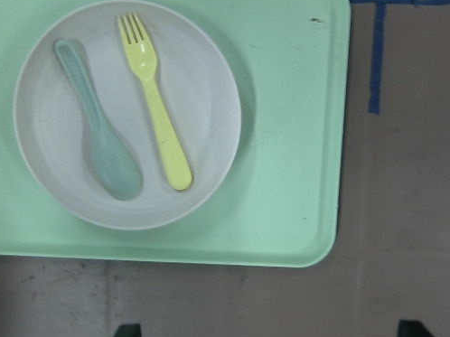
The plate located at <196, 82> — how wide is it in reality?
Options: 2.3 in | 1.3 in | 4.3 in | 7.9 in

7.9 in

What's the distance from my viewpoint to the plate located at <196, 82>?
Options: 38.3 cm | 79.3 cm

38.3 cm

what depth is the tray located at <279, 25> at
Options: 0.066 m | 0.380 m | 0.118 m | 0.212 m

0.380 m

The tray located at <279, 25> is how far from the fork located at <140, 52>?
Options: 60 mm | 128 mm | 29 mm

128 mm

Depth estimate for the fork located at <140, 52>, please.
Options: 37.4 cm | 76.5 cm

37.4 cm

